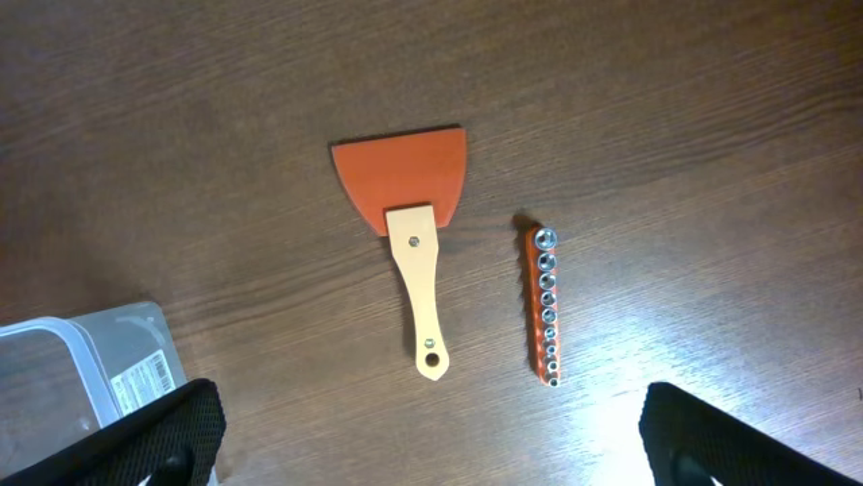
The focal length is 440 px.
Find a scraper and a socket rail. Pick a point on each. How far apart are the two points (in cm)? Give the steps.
Scraper: at (413, 215), depth ≈ 31.5 cm
Socket rail: at (542, 309), depth ≈ 32.7 cm
Difference in the image plane ≈ 11.9 cm
Depth difference = 32.7 − 31.5 = 1.2 cm
Straight-line distance = √(difference in the image plane² + depth difference²) = √(11.9² + 1.2²) = 12.0 cm
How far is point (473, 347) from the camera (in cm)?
34.1
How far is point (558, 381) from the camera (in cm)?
33.1
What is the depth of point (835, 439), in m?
0.356
